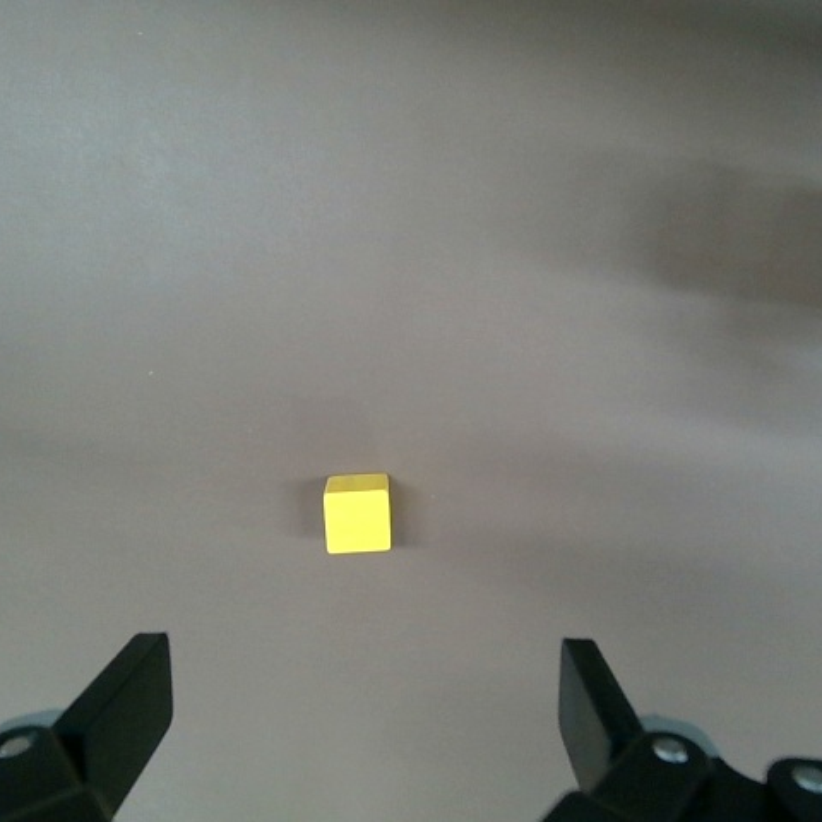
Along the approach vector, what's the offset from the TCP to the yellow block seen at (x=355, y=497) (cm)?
33.8 centimeters ahead.
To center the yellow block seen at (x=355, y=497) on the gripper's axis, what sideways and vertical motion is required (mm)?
You'd move 32 millimeters to the left and 43 millimeters down.
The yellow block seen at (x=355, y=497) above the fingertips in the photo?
Yes.
